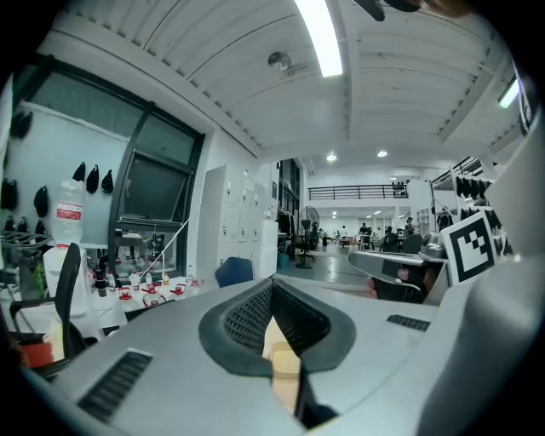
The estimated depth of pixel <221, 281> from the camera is 1.39 m.
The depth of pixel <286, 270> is 3.26 m.
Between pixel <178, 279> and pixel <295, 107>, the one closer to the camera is pixel <178, 279>.
